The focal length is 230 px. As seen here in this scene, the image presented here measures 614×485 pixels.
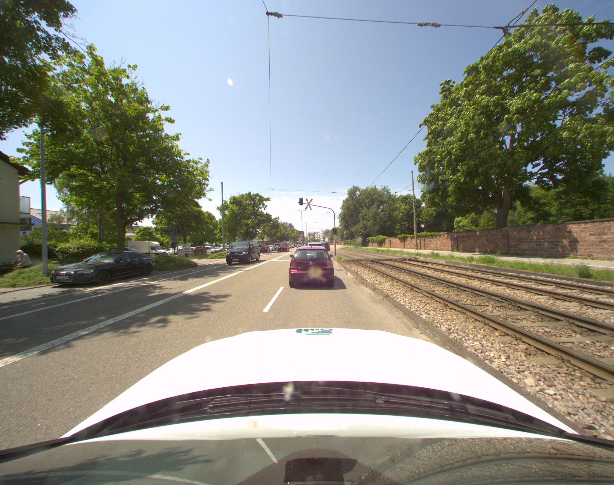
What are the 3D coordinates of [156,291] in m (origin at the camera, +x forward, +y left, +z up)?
(7.79, 5.26, -1.70)

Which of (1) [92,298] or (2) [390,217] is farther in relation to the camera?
(2) [390,217]

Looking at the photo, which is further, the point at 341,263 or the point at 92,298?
the point at 341,263

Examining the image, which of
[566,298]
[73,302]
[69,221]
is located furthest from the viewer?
[69,221]

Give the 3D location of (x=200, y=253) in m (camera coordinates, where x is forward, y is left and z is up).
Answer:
(39.47, 19.00, -2.06)

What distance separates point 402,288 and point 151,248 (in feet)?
172

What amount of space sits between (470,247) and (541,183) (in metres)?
7.60

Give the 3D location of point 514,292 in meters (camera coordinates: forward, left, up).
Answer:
(6.61, -5.83, -1.46)

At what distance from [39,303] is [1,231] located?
43.5ft

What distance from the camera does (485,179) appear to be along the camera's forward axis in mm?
15977

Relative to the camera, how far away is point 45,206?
35.8 ft

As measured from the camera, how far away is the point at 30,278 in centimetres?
1033

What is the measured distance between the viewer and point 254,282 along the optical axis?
9.04 metres

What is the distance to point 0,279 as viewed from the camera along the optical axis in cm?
1213

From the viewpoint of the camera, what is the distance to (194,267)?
60.1ft

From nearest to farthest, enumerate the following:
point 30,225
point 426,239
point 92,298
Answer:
point 92,298, point 30,225, point 426,239

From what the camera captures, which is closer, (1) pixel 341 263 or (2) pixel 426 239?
(1) pixel 341 263

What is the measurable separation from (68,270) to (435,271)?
54.1ft

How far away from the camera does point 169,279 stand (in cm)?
1104

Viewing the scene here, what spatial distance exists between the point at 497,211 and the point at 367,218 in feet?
150

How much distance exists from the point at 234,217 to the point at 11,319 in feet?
104

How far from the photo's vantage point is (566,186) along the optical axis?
15.9 metres

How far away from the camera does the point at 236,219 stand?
34.9 metres
